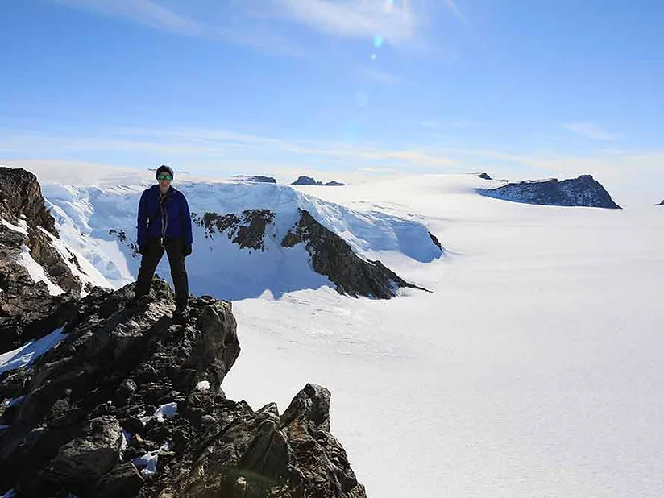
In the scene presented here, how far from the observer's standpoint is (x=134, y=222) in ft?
159

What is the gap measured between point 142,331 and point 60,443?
2.25 meters

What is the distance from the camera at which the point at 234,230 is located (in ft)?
160

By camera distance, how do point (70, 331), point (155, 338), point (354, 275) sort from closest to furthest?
point (155, 338)
point (70, 331)
point (354, 275)

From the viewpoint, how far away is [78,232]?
43022mm

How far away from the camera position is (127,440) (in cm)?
578

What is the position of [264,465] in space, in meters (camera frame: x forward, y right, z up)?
(5.13, -0.75, -2.39)

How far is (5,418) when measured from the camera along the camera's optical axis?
6692 mm

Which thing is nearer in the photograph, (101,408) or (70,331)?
(101,408)

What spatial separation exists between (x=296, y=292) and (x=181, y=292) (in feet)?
102

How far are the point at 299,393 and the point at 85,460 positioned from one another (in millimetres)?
2969

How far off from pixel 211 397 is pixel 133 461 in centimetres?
155

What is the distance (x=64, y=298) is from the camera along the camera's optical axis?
11.8m

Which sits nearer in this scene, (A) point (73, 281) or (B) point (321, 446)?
(B) point (321, 446)

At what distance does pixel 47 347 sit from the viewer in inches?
362

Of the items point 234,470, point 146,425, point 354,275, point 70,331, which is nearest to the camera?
point 234,470

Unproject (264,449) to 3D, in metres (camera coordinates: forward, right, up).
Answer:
(5.24, -0.76, -2.25)

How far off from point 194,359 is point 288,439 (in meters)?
2.73

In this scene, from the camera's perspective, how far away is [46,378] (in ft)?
22.2

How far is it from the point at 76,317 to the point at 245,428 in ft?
19.5

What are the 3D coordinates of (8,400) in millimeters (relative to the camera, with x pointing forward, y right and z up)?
(7226, -5102, -2393)

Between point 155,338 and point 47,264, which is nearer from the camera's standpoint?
point 155,338

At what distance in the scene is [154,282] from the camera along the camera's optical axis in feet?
32.7
